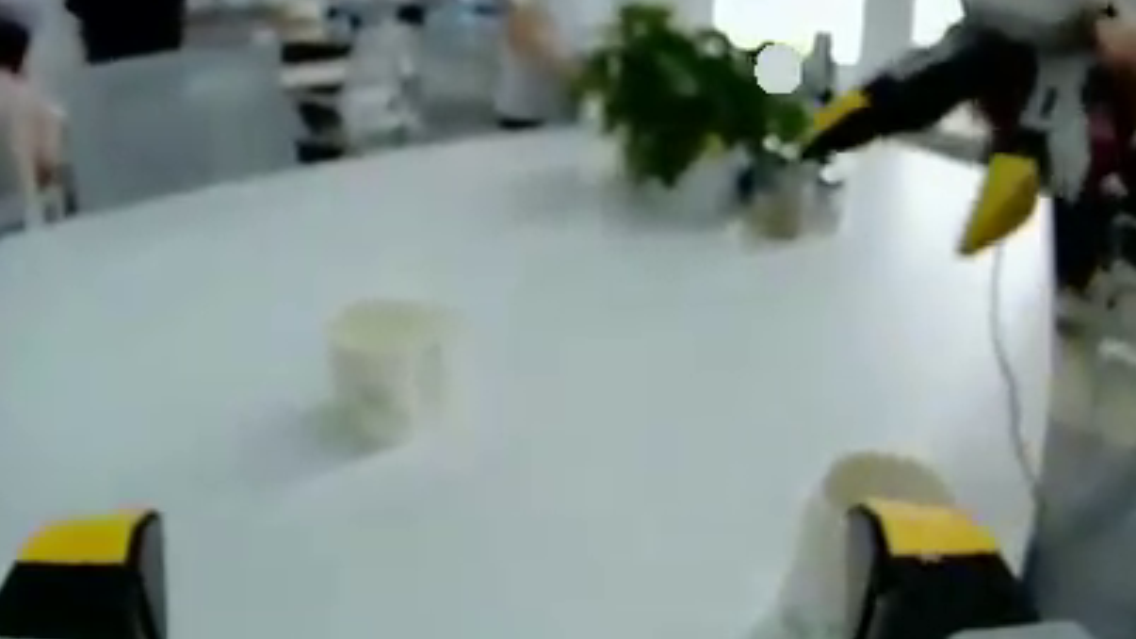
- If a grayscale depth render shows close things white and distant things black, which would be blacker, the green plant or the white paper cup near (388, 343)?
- the green plant
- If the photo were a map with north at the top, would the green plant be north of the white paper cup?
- yes
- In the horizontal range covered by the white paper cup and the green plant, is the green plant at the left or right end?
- right
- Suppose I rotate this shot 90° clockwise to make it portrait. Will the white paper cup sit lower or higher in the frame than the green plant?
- higher
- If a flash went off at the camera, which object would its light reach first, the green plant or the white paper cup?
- the white paper cup
